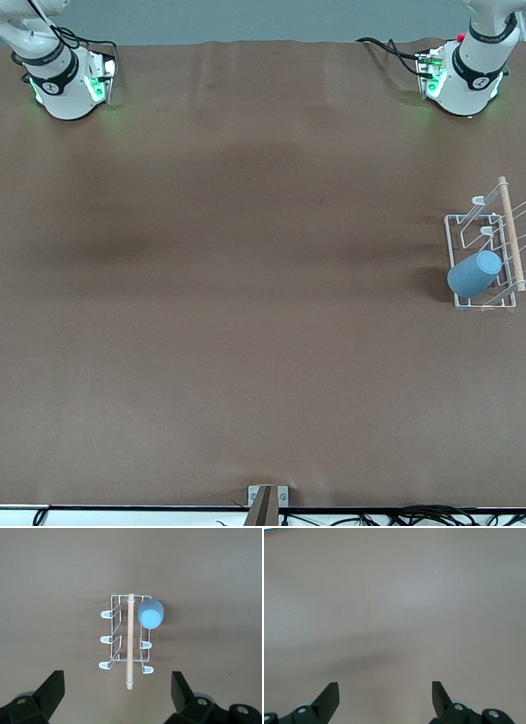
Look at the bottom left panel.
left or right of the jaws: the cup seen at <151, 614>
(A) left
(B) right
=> (B) right
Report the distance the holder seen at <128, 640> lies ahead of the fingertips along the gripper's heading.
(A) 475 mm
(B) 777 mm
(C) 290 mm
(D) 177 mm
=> (C) 290 mm
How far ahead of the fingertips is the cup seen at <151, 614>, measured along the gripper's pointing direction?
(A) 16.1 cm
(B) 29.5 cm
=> (B) 29.5 cm
